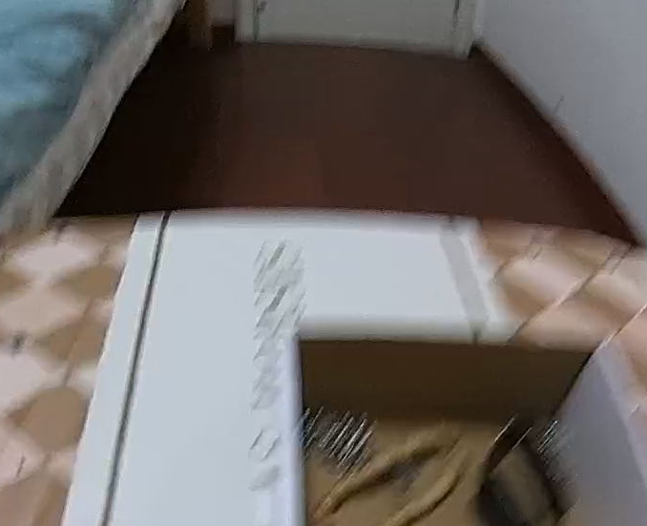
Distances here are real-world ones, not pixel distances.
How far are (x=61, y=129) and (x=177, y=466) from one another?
451 millimetres

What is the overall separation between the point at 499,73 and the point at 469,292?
1.905 metres

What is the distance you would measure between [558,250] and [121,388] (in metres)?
0.371

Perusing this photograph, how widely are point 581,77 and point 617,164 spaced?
0.304 meters

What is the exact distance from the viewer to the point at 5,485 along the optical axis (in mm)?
257

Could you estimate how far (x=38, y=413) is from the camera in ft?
0.972

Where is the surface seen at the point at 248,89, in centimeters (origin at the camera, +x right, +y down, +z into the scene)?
(-20.8, -55.9, 181.3)

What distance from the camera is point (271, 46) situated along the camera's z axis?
2.185 m

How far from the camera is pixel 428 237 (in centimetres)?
46.5

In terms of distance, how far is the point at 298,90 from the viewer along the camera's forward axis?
1.838 metres

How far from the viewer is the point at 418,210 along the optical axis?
4.403ft

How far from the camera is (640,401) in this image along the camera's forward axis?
360 millimetres

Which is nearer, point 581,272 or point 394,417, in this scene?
point 394,417

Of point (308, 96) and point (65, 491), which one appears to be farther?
point (308, 96)

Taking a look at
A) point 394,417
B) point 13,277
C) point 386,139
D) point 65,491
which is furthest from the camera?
point 386,139

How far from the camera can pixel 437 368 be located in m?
0.295

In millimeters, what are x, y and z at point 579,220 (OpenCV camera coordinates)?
(671, -146, 1431)

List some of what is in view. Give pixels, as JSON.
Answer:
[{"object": "necklace", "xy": [390, 482]}]
